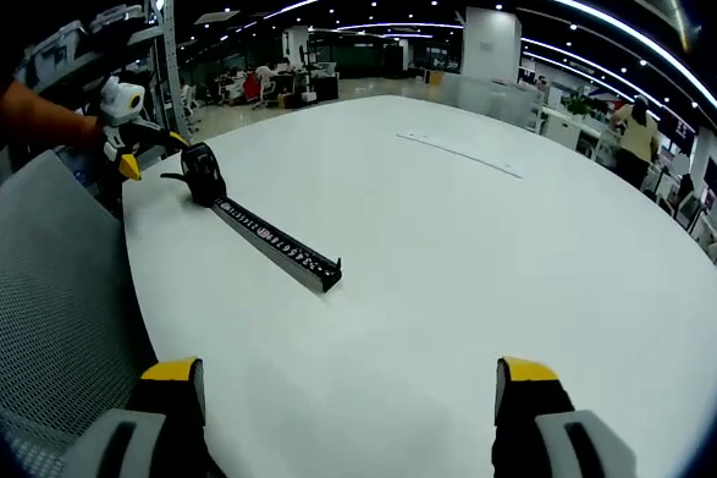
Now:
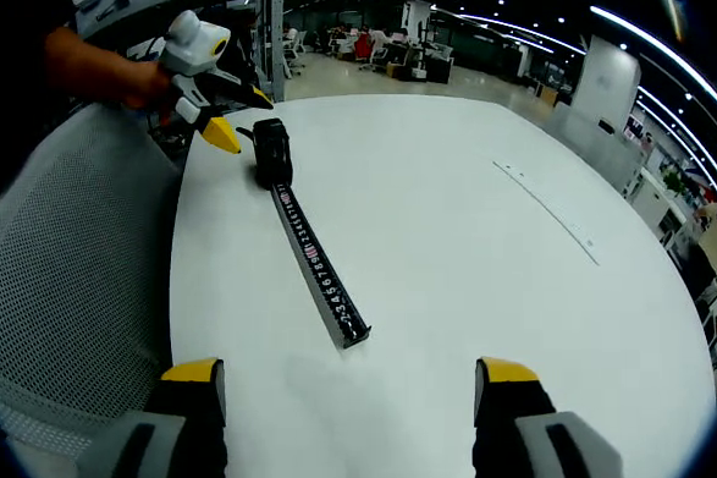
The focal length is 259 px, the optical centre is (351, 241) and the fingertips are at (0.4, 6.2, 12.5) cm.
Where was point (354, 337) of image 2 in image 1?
[330, 277]
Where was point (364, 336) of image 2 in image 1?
[339, 274]
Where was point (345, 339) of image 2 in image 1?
[322, 282]
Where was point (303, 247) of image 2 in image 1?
[256, 232]
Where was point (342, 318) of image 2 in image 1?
[312, 267]
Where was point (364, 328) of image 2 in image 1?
[334, 266]
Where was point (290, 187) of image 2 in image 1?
[226, 197]
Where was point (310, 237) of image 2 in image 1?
[259, 223]
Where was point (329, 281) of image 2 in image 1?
[288, 246]
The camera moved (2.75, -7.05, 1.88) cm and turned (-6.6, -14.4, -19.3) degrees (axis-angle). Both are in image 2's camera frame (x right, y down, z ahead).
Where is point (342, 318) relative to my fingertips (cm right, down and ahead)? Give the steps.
Match in image 1: (312, 267)
Lens distortion: small
Corrected for the turn = (312, 267) rotated by (6.6, 14.4, 19.3) degrees = (375, 234)
Shift in y = 234 - 318 = -84 px
Pixels from centre = 234 - 241 = -7 px
Depth = (focal length * move down - pixels from centre * move ahead) / shift = (259 * (-7.05) - (-7) * 1.88) / (-84) = (-1825.95 - (-13.16)) / (-84) = -1812.79 / (-84) = 21.6 cm
Right of the camera: about -0.8 cm
Down from the camera: about 6.7 cm
Offset = (right, down, depth) - fingertips = (-0.8, 6.7, 21.6) - (0.4, 6.2, 12.5) = (-1.2, 0.5, 9.1) cm
Between the fingers? no
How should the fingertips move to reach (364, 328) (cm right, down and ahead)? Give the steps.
Match in image 1: (334, 266)
Lens distortion: small
Corrected for the turn = (334, 266) rotated by (6.6, 14.4, 19.3) degrees = (396, 241)
Shift in y = 241 - 328 = -87 px
Pixels from centre = 241 - 241 = 0 px
Depth = (focal length * move down - pixels from centre * move ahead) / shift = (259 * (-7.05) - 0 * 1.88) / (-87) = (-1825.95 - 0) / (-87) = -1825.95 / (-87) = 21.0 cm
Right of the camera: about 1.1 cm
Down from the camera: about 7.3 cm
Offset = (right, down, depth) - fingertips = (1.1, 7.3, 21.0) - (0.4, 6.2, 12.5) = (0.7, 1.1, 8.5) cm
Between the fingers? no
